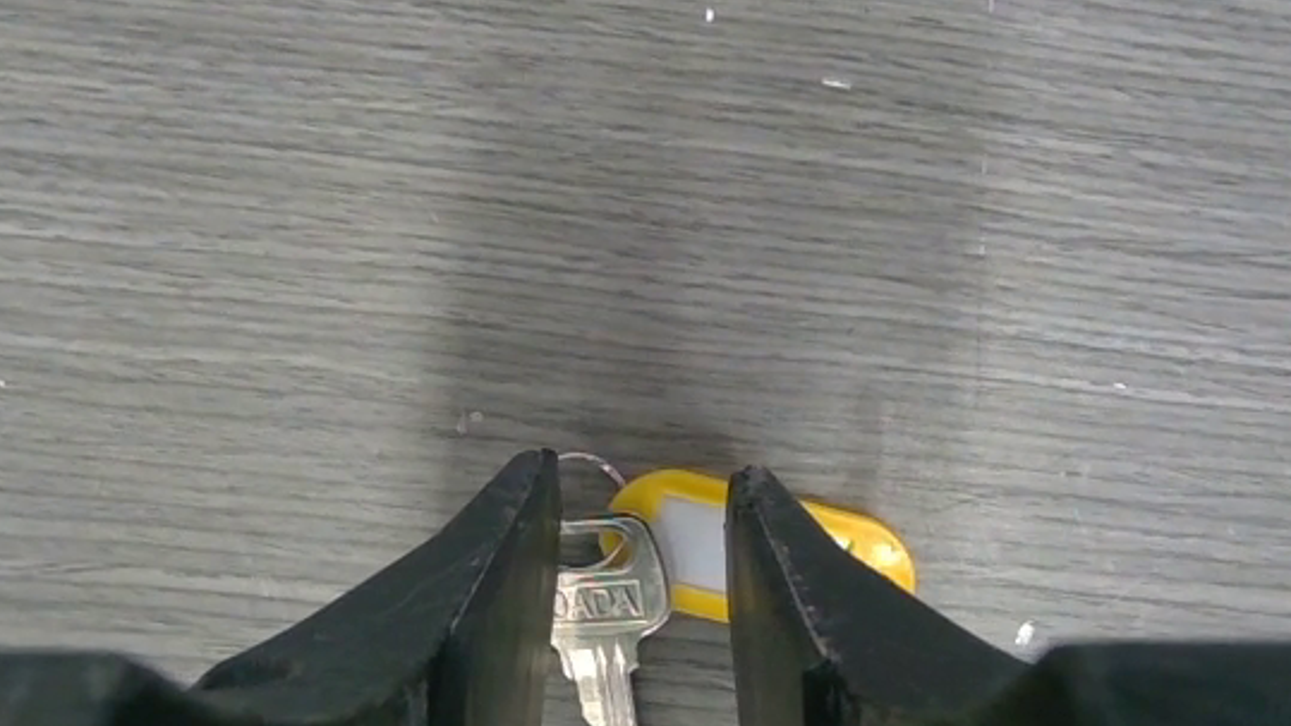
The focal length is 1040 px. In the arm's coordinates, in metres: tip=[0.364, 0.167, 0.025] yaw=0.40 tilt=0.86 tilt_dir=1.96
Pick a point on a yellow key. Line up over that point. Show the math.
Yellow key: at (674, 499)
Spot straight below the gripper: (637, 480)
Offset right in the picture: about 0.005 m
Offset up in the picture: about -0.003 m
Picture right, in the arm's axes = (cos(yaw), sin(yaw)) = (cos(0.40), sin(0.40)) = (0.921, 0.389)
Picture up, in the arm's axes = (-sin(yaw), cos(yaw)) = (-0.389, 0.921)
Move = offset right * picture right + offset up * picture up = 0.005 * (0.921, 0.389) + (-0.003) * (-0.389, 0.921) = (0.006, -0.001) m
New position = tip + move = (0.364, 0.167) + (0.006, -0.001) = (0.370, 0.166) m
Distance to move = sqrt(0.006^2 + (-0.001)^2) = 0.006 m
Lined up before moving (within 0.02 m)? 0.006 < 0.02, so yes
